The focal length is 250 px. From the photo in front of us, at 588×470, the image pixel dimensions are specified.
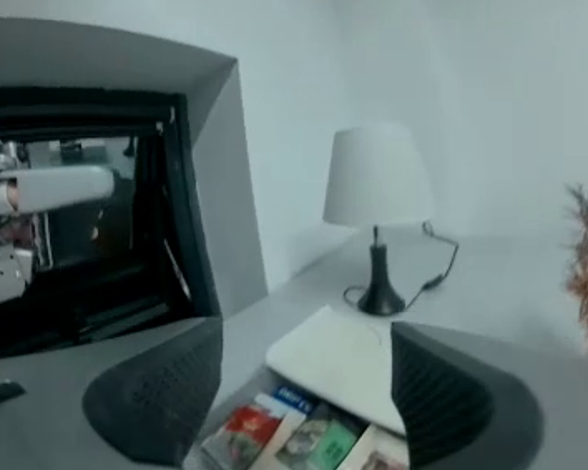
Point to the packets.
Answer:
[303, 452]

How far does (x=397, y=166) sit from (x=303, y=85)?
0.514 m

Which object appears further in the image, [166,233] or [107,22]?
[166,233]

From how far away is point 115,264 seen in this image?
1123 millimetres

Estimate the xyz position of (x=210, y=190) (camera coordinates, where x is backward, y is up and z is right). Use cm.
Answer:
(-70.2, 12.7, -24.5)

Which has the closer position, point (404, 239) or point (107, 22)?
point (107, 22)

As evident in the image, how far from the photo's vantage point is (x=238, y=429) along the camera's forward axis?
23.2cm

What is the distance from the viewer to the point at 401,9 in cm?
68.7

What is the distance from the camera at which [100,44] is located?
32.6 centimetres

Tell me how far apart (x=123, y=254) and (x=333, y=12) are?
1.562m

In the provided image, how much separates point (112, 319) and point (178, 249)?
0.520m

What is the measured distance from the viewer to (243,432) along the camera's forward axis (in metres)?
0.228

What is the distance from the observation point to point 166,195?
0.753 m

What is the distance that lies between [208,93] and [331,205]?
48.8 cm

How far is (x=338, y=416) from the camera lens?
9.07 inches

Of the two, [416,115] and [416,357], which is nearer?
[416,357]

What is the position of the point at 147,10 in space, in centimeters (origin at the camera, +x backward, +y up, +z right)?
(-33.2, 42.3, -29.3)

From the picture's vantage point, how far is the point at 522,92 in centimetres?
55.8
